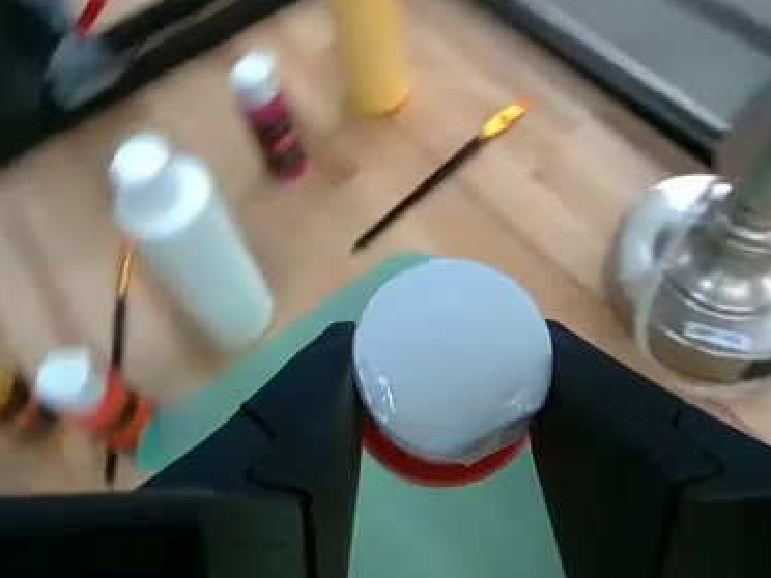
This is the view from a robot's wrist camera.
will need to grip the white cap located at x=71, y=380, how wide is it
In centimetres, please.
I'd put it at 3.1 cm.

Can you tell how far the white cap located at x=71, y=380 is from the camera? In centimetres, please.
I'd say 32.1 cm.

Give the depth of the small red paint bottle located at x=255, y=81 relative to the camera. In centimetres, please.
It's roughly 42.8 cm from the lens.

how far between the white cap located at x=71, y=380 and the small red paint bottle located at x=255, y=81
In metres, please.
It's about 0.211 m.

